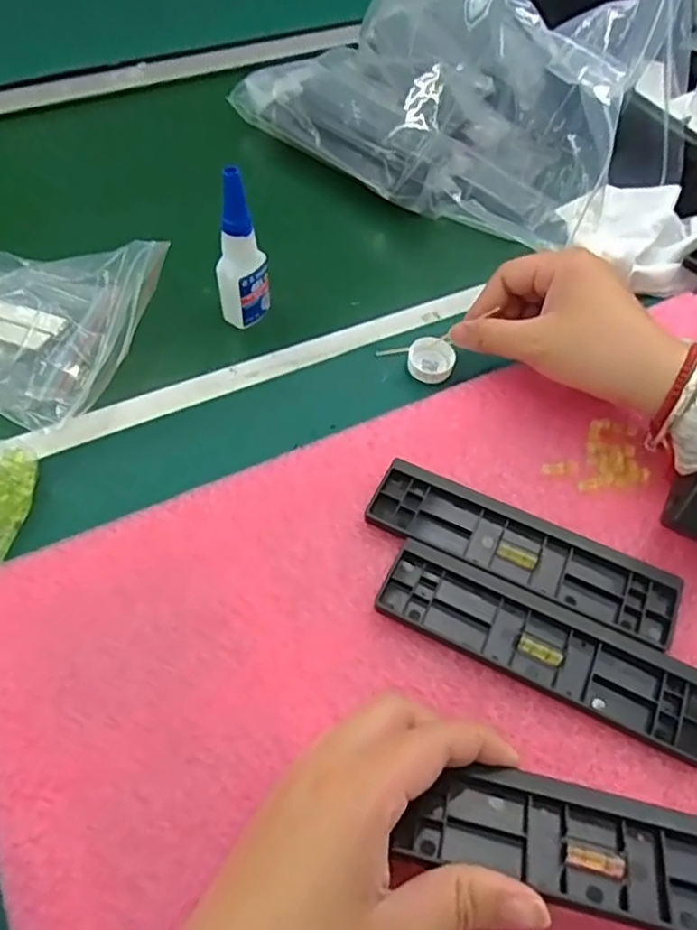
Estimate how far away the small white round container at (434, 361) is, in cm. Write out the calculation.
Opposite edges: (406, 361), (456, 361)
Real size ≈ 3.3 cm
Apparent size = 456 − 406 = 50 px
Focal length ≈ 660 px
Depth = focal length × real size ÷ apparent size = 660 × 3.3 ÷ 50 = 43.6 cm
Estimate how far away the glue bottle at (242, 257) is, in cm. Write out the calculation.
Opposite edges: (231, 166), (246, 329)
Real size ≈ 10.9 cm
Apparent size = √((246 − 231)² + (329 − 166)²) = 164 px
Depth = focal length × real size ÷ apparent size = 660 × 10.9 ÷ 164 = 43.9 cm
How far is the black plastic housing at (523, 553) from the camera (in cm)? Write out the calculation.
Opposite edges: (377, 486), (677, 618)
Real size ≈ 16.9 cm
Apparent size = √((677 − 377)² + (618 − 486)²) = 328 px
Depth = focal length × real size ÷ apparent size = 660 × 16.9 ÷ 328 = 34.0 cm
